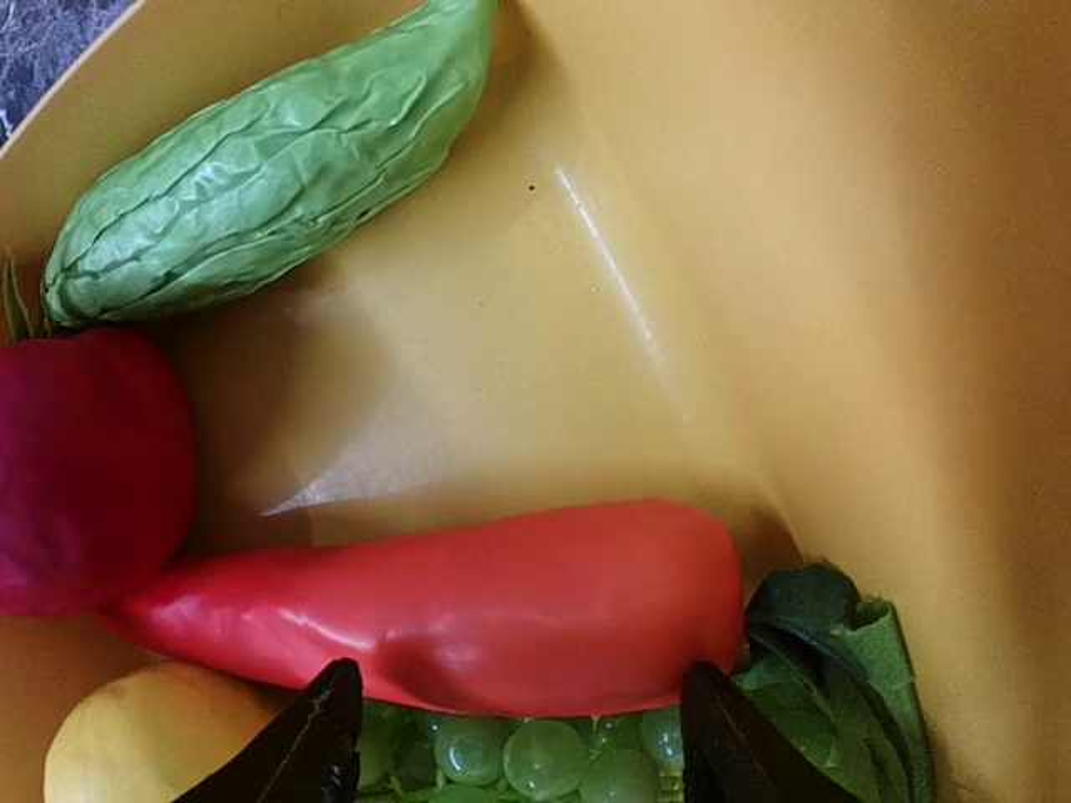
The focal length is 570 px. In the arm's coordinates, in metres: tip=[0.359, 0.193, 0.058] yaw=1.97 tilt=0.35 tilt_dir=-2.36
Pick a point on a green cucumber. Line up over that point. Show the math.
Green cucumber: at (251, 188)
Spot straight below the gripper: (522, 693)
Offset right in the image ≈ -0.049 m
Offset up in the image ≈ 0.090 m
Image right, in the arm's axes = (cos(yaw), sin(yaw)) = (cos(1.97), sin(1.97)) = (-0.389, 0.921)
Image up, in the arm's axes = (-sin(yaw), cos(yaw)) = (-0.921, -0.389)
Move = offset right · image right + offset up · image up = -0.049 · (-0.389, 0.921) + 0.090 · (-0.921, -0.389) = (-0.064, -0.080) m
Goal = tip + move = (0.359, 0.193) + (-0.064, -0.080) = (0.295, 0.113) m
Distance to move = √((-0.064)² + (-0.080)²) = 0.102 m
Lined up before the move (within 0.02 m)? 0.102 ≥ 0.02, so no
